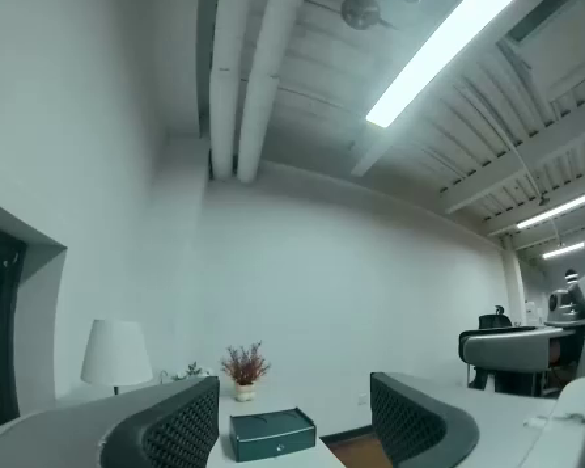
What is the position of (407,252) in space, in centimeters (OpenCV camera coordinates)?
(129.7, 17.0, 205.1)

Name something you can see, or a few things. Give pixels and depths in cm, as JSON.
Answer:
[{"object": "green box", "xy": [272, 434], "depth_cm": 36.1}]

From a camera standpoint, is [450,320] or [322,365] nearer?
[322,365]

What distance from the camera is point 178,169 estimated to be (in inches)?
56.31

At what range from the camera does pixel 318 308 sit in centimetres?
155.0

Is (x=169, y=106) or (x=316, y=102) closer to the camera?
(x=169, y=106)

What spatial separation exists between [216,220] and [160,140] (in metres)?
0.796

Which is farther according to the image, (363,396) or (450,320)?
(450,320)

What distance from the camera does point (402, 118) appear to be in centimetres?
139.0

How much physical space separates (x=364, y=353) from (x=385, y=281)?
0.735m

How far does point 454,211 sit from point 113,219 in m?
3.841

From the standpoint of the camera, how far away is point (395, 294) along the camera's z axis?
71.57 inches

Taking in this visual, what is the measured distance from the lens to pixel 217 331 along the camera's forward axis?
127.7 cm

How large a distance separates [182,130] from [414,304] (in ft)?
9.112

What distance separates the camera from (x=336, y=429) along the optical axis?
118.7 centimetres

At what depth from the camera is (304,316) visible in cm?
149.5

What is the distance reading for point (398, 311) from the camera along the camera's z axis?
1.763 meters

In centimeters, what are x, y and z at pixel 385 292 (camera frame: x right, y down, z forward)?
(92.5, 55.7, 178.6)
